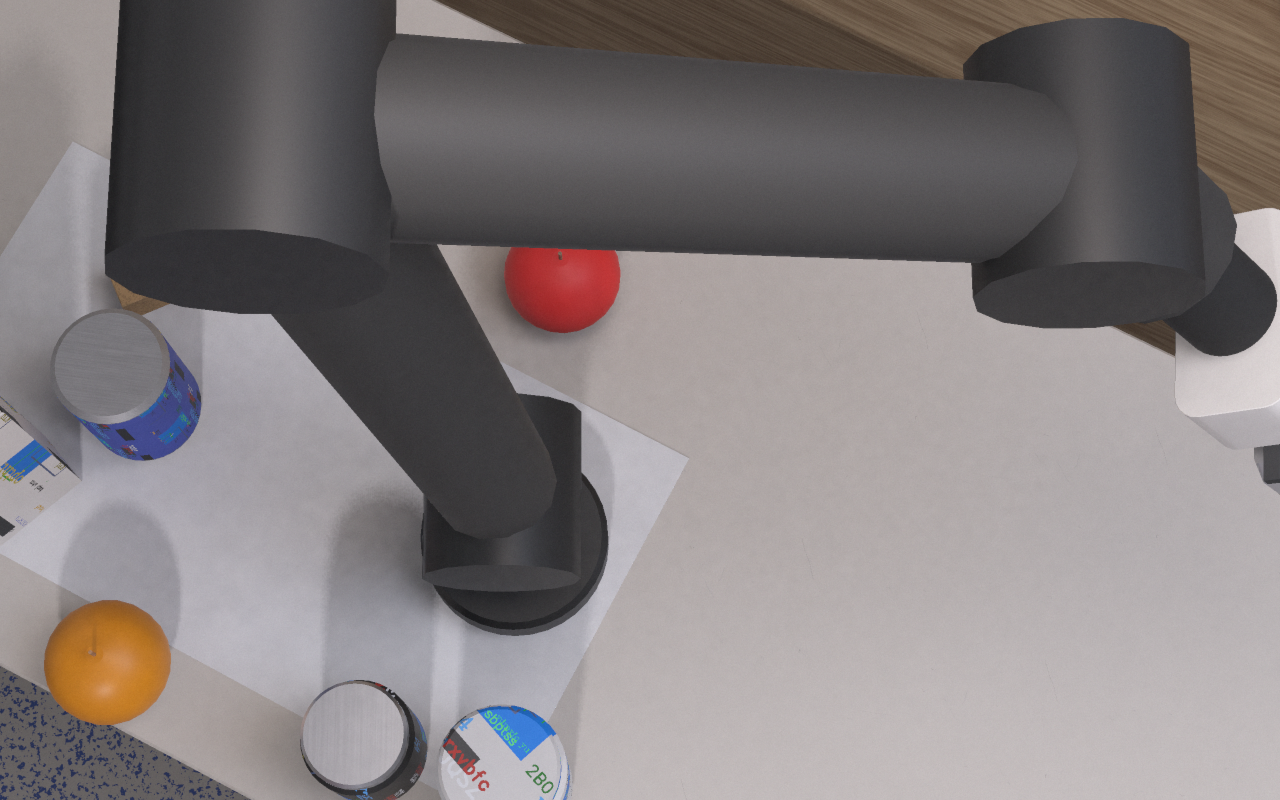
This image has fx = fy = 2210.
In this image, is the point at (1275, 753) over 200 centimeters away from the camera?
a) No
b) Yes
a
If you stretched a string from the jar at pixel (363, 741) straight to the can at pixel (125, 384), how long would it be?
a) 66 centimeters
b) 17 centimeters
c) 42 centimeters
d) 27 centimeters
d
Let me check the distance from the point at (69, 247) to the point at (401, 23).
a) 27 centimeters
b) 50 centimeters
a
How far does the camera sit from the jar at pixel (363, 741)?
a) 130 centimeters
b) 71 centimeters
a
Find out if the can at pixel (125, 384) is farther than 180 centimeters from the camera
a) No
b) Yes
a
